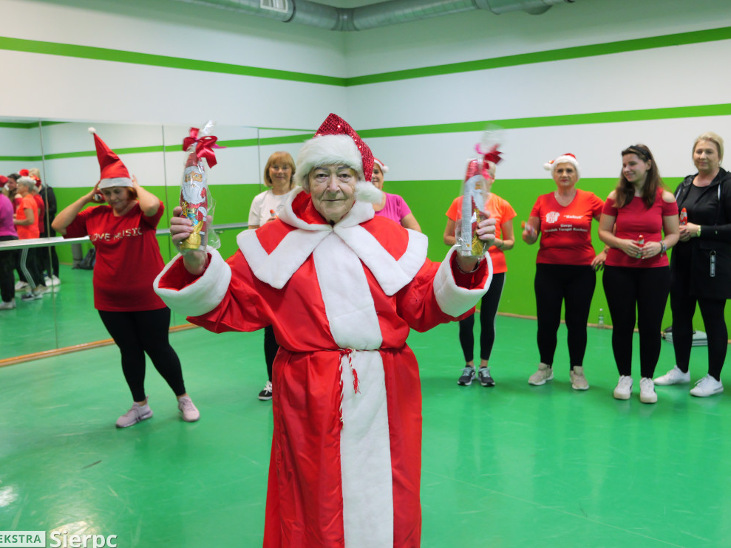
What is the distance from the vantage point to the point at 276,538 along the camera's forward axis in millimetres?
2032

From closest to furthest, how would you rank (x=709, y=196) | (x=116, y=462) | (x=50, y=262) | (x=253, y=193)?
(x=116, y=462) → (x=709, y=196) → (x=50, y=262) → (x=253, y=193)

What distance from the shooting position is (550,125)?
22.4 feet

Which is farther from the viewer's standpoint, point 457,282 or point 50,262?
point 50,262

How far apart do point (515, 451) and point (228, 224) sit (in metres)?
4.37

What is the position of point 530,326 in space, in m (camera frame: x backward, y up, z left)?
(-6.67, -0.55, -1.71)

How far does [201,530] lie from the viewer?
285 centimetres

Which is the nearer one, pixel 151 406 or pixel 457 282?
pixel 457 282

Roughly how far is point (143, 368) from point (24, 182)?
7.56ft

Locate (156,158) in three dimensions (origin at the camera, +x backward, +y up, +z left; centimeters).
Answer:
(-632, 114, 206)

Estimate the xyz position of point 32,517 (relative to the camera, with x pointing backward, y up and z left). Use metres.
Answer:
(-2.94, -1.12, 1.52)

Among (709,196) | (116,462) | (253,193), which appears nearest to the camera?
(116,462)

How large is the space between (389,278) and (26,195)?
4.50m

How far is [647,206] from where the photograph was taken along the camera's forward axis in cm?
416

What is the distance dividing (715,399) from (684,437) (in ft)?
2.65

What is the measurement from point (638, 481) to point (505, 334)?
316 centimetres

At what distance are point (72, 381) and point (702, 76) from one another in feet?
19.7

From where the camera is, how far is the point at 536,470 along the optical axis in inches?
133

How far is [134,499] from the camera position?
312cm

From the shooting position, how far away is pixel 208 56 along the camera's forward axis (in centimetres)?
718

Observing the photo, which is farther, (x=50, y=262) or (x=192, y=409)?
(x=50, y=262)

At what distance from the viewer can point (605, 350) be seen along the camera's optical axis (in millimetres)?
5695

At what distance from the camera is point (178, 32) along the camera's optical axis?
6.87m
